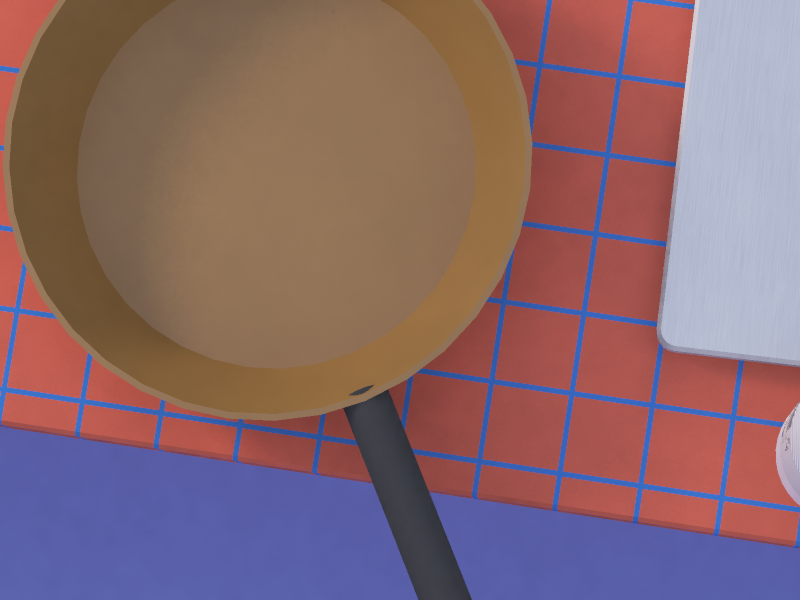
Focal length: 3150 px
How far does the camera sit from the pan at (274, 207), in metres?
1.46
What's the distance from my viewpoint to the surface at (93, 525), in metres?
2.07
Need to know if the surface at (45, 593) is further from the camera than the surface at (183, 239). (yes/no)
Yes
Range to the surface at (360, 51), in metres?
1.46
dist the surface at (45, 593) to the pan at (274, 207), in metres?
0.68
